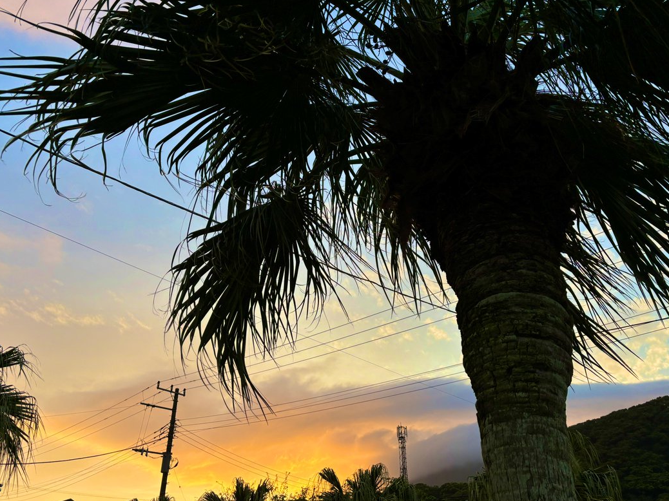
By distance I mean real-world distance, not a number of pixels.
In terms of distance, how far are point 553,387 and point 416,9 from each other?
2232mm

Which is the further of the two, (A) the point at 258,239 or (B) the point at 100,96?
(A) the point at 258,239

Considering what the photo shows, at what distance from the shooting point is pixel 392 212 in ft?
14.2

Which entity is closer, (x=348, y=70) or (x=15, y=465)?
(x=348, y=70)

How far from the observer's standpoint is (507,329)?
2.63 meters

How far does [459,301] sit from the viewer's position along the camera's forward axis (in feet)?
9.76

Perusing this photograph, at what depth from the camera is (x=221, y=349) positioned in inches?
161

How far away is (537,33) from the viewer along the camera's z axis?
3.30 m

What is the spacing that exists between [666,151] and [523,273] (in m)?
1.61

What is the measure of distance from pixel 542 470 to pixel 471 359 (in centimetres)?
58

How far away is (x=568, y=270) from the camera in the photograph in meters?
4.43

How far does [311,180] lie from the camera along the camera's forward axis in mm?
3954

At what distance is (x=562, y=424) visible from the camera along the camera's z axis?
8.34 ft

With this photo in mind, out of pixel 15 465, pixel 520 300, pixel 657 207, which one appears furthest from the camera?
pixel 15 465

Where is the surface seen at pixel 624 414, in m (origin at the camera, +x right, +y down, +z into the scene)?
(13.59, 7.69, 27.28)

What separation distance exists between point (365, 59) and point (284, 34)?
0.72 meters

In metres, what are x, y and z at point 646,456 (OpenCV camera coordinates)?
(13.07, 8.61, 24.36)

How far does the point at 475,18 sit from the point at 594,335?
258cm

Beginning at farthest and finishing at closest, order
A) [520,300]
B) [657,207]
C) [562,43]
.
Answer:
1. [657,207]
2. [562,43]
3. [520,300]

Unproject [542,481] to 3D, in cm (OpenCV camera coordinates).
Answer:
(84, 93, 236)

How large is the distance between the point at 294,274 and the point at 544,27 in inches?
91.6

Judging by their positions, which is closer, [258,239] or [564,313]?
[564,313]

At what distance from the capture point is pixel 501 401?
2.54 meters
